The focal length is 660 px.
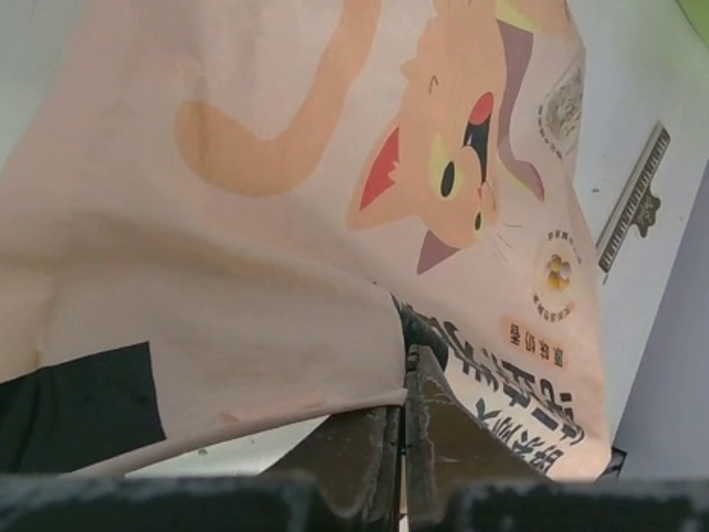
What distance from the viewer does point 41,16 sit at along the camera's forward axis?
17.9 centimetres

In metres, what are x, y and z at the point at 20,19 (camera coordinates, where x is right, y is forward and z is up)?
(-0.084, 0.175, 0.063)

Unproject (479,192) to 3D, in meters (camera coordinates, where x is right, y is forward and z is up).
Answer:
(0.042, 0.217, 0.024)

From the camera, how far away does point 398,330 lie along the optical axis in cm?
14.2

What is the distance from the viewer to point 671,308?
76.9cm

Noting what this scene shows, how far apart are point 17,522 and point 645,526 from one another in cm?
3.2

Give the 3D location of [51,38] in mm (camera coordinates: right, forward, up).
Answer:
(-80, 182, 60)

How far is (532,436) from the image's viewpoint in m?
0.209

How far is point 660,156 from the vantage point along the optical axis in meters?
0.554

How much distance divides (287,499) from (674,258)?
0.770m

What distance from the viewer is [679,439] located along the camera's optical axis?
746 mm

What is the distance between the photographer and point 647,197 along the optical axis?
21.35 inches

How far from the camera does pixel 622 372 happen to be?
0.678 meters

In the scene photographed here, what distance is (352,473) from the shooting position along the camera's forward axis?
0.078 meters
